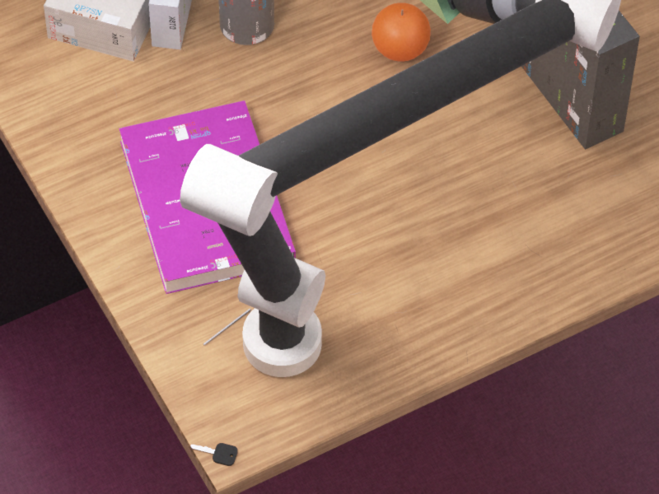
(1) Am I right that the spot at (17, 371) is closer to the camera than the key at (220, 453), or not? Answer yes or no.
Solution: No
(2) What depth does the camera see the box at (100, 25) at in meters? Number only.
Solution: 3.51
(3) Answer this for the image: the spot at (427, 473) closer to the camera than the spot at (88, 262)? Answer yes or no.
Solution: No
